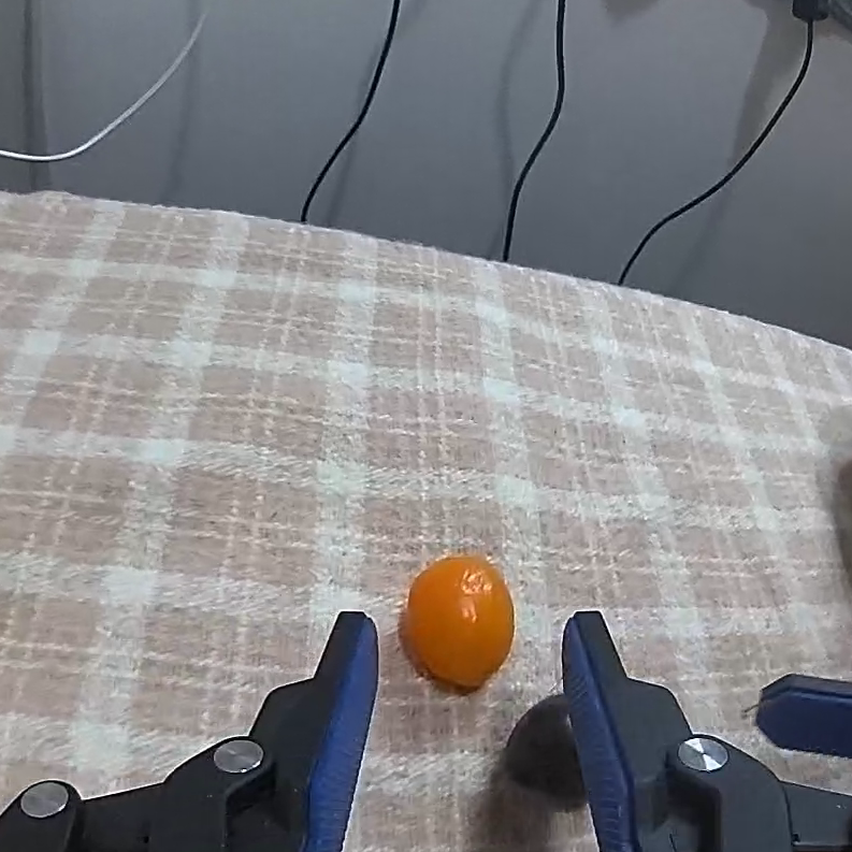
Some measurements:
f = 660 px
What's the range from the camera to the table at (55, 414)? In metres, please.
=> 0.153m
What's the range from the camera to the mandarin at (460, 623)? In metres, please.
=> 0.139m
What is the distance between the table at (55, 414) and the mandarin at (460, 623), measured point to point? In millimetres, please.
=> 121mm
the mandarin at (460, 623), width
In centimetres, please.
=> 2.6cm
